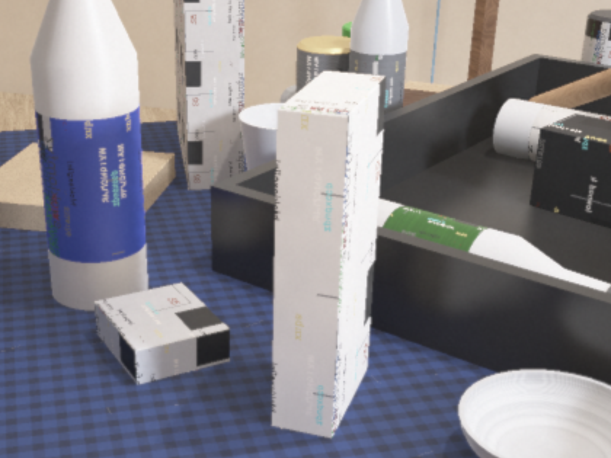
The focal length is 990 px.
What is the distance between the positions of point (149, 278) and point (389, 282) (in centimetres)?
20.8

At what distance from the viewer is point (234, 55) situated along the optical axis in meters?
0.952

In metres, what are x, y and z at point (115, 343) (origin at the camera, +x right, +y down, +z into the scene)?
(-0.132, 0.080, 0.679)

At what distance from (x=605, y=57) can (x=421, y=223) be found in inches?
22.12

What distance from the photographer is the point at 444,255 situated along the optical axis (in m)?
0.682

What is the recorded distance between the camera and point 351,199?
1.840 ft

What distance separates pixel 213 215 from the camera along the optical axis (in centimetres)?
80.3

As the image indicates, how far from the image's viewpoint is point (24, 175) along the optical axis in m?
0.950

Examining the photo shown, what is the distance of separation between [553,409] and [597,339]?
5.2 centimetres

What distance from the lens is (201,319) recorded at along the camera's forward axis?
68.6cm

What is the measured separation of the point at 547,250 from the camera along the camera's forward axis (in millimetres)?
873

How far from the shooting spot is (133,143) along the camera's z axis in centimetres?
72.4

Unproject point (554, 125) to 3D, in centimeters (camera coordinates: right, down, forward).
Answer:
(23.1, -9.5, 94.9)
